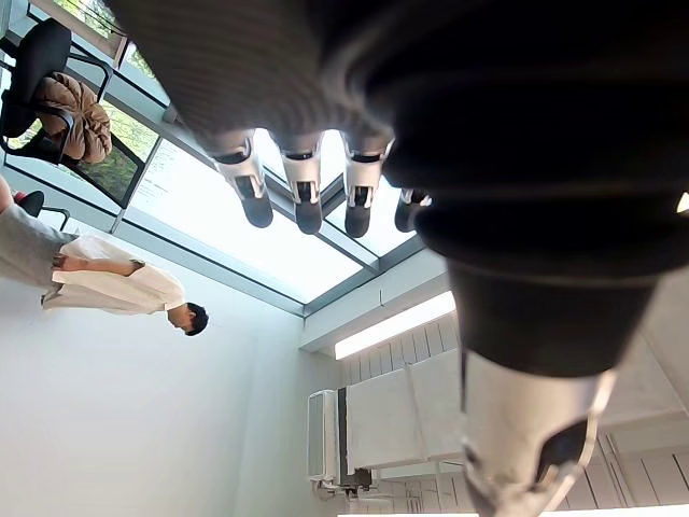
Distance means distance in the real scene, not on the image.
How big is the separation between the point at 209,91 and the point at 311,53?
0.03 m

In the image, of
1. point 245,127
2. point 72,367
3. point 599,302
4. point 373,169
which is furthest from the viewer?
point 72,367

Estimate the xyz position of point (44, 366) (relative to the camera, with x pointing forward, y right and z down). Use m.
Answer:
(1.688, -1.646, 0.524)

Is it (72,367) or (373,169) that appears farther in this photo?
(72,367)

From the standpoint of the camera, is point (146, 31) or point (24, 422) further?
point (24, 422)

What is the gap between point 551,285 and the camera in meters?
0.06

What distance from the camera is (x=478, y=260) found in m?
0.06

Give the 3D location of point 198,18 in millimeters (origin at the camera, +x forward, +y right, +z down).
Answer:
(61, -30, -47)

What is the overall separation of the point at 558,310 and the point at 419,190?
1.44 inches

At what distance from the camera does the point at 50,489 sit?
146.0 cm

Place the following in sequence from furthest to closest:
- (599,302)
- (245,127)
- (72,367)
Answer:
(72,367)
(245,127)
(599,302)

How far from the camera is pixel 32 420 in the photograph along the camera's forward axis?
1549mm

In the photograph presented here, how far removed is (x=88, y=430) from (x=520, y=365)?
2305 millimetres

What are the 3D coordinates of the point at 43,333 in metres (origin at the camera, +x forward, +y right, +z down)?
(1.765, -1.725, 0.364)

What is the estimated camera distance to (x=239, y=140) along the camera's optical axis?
105mm

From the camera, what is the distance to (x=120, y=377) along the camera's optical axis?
1.89 meters

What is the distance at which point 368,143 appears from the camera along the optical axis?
103mm

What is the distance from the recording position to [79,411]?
168.5cm

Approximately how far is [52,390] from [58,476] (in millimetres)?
418

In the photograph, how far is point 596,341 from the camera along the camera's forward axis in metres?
0.07

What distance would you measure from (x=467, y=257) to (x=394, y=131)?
0.03 m

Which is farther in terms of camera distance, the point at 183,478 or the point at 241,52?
the point at 183,478

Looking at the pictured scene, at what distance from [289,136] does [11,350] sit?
93.79 inches
